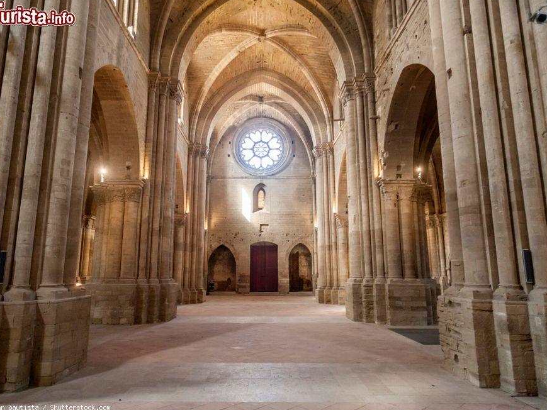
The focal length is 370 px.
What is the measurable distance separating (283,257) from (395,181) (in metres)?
17.4

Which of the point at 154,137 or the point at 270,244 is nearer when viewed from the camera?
the point at 154,137

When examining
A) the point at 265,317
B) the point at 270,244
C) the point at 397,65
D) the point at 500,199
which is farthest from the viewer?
the point at 270,244

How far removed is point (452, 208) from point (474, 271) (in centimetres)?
122

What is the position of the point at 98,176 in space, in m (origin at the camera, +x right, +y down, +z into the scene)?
(-6.30, -1.03, 12.92)

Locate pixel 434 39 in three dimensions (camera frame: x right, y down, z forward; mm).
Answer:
(3109, -3206, 7188)

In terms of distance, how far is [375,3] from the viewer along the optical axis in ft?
43.7

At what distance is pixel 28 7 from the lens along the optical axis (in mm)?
5627

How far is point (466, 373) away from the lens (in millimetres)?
5590

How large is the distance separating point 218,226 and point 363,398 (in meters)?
24.8

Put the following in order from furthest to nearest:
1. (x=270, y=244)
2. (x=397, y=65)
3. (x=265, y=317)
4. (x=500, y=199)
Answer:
(x=270, y=244), (x=265, y=317), (x=397, y=65), (x=500, y=199)

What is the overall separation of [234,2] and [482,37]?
12.5m

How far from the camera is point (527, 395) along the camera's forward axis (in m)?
4.91

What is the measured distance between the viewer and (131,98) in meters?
11.0

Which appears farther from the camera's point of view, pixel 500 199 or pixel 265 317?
pixel 265 317

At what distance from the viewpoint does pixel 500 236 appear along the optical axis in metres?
5.57

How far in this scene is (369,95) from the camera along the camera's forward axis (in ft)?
44.2

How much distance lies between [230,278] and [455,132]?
82.3ft

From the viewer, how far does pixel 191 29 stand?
14.4 meters

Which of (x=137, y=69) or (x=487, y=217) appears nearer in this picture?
(x=487, y=217)

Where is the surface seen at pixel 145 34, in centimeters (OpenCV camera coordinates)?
(-448, -595, 1257)

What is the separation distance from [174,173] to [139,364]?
8.49 m

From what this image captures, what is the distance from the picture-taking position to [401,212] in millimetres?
12174
